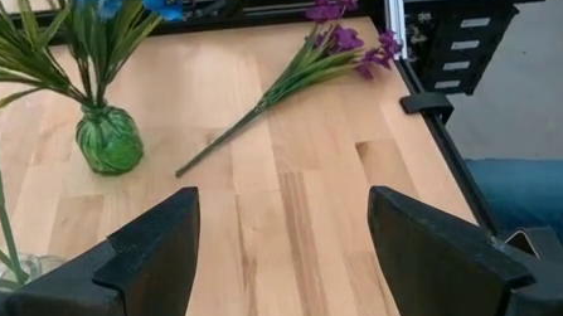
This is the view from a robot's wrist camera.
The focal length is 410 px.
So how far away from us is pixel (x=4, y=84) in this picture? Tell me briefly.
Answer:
In camera coordinates, pixel (x=4, y=84) has a depth of 52.6 cm.
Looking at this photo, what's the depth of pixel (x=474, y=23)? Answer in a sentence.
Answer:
From where the picture was taken, pixel (x=474, y=23) is about 66.6 cm away.
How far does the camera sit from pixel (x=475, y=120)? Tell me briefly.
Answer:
Pixel (x=475, y=120) appears at a camera distance of 162.3 cm.
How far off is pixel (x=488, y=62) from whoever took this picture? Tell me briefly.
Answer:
The z-distance from the camera to pixel (x=488, y=62) is 73.2 cm.
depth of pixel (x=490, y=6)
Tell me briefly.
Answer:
The camera is separated from pixel (x=490, y=6) by 65.2 cm.
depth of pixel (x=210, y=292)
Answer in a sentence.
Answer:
Relative to the camera, pixel (x=210, y=292) sits at a depth of 36.5 cm.
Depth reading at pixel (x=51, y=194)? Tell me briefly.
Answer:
The camera depth at pixel (x=51, y=194) is 42.2 cm.
